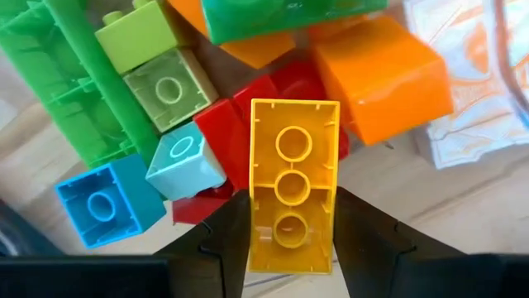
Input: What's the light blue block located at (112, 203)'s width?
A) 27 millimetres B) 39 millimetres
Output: B
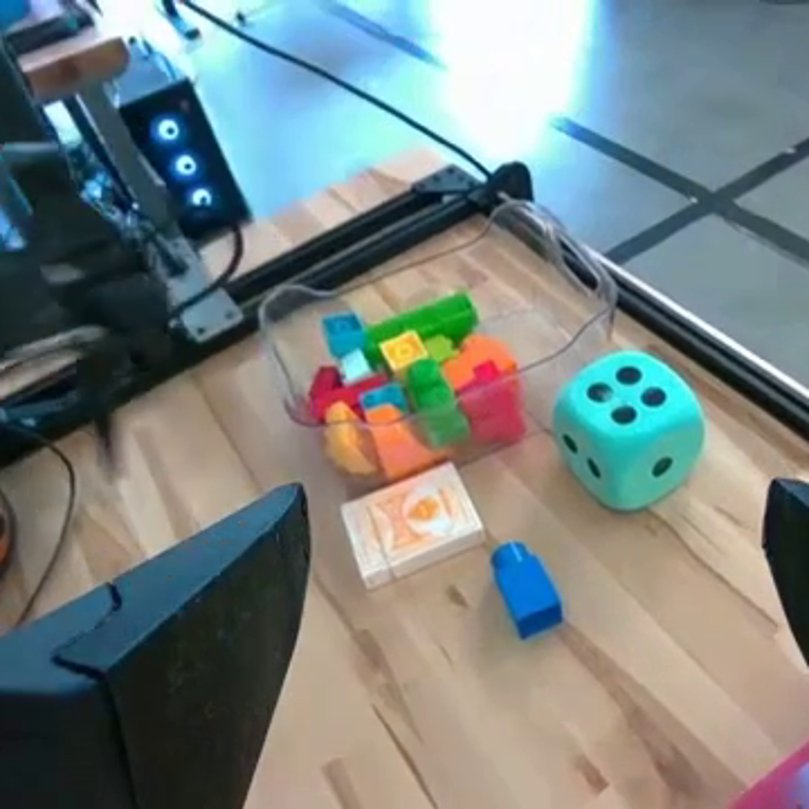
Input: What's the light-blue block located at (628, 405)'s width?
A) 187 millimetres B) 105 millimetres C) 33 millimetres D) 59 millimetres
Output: B
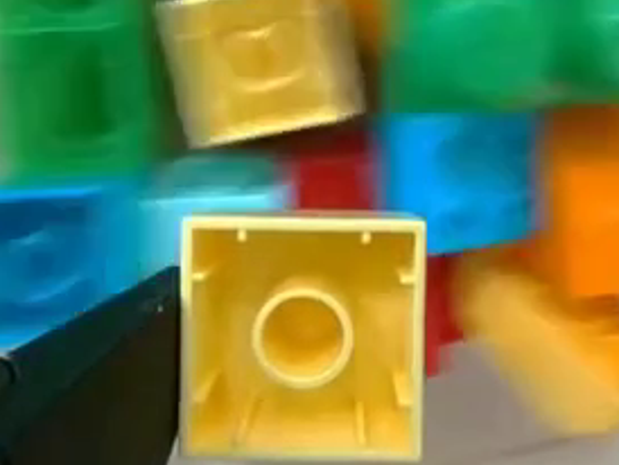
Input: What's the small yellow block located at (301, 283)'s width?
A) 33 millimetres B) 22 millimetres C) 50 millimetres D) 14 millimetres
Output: A
